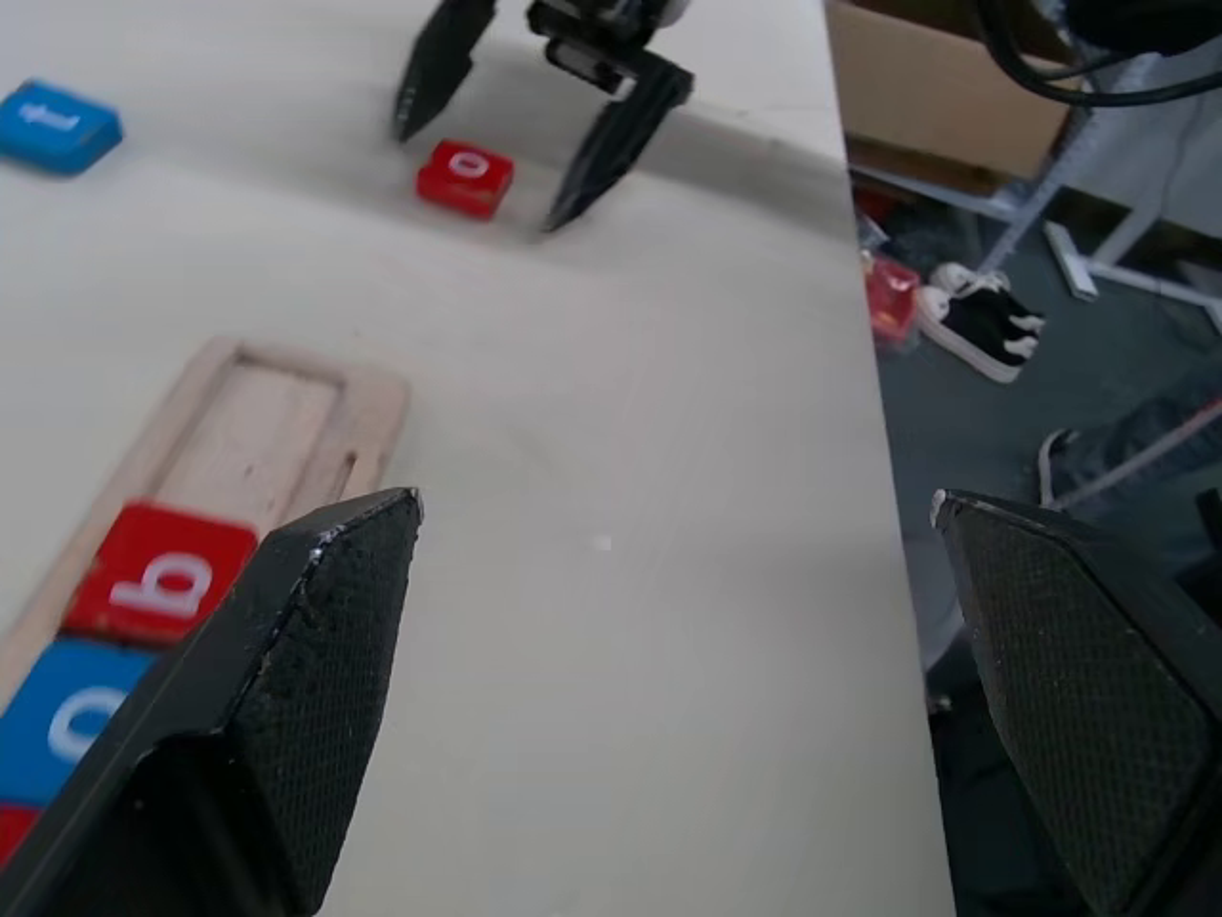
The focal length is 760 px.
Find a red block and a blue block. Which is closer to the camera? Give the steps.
Red block: at (167, 564), depth ~ 17.0 cm
Blue block: at (58, 132), depth ~ 24.1 cm
Depths: 17.0 < 24.1
Closer: red block
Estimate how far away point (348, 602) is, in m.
0.077
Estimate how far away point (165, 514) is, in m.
0.176
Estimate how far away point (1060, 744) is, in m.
0.075
